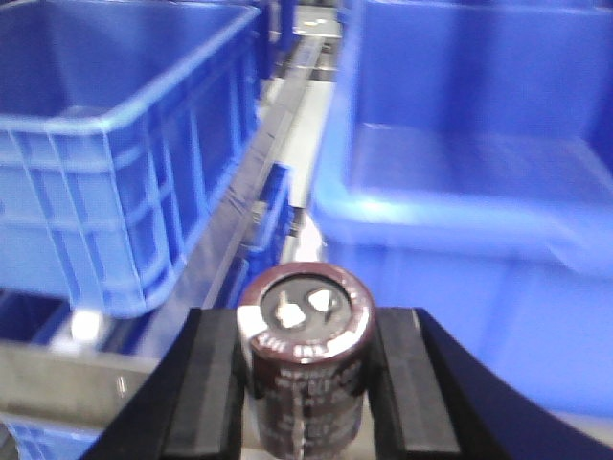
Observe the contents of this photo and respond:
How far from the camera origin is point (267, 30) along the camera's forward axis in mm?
710

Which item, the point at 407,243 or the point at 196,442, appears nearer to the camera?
the point at 196,442

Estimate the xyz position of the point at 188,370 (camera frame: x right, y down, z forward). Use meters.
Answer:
(-0.022, 0.029, 0.091)

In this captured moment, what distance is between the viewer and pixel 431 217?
0.740 feet

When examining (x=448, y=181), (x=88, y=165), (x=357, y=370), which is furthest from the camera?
(x=448, y=181)

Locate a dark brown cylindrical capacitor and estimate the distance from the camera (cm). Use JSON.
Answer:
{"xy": [304, 345], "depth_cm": 9.2}

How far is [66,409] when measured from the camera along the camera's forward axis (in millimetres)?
392

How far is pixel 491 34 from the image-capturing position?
589 mm

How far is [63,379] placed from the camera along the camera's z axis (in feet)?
1.234

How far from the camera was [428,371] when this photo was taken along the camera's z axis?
9.3 centimetres

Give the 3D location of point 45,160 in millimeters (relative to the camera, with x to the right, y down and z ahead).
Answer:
(-166, -35, 308)

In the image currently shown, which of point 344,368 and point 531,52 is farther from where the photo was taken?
point 531,52

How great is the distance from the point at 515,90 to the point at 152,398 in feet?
2.112

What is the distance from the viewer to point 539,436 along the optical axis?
0.227 feet

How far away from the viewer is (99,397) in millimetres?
385

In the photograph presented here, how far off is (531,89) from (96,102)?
2.017ft

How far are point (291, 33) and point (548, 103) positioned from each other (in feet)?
1.716

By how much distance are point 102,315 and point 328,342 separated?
34.0 centimetres

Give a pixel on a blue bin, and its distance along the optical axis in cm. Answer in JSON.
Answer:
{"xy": [106, 145], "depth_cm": 30.2}
